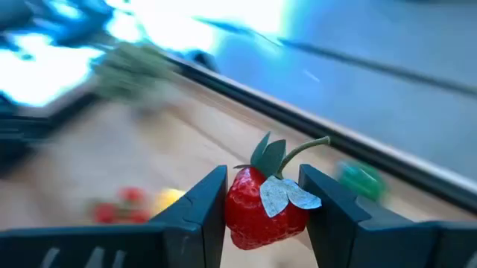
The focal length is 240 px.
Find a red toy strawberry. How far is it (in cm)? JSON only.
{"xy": [265, 219], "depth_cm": 8.4}
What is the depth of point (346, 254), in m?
0.07
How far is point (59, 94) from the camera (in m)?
0.62
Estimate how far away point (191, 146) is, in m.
0.44
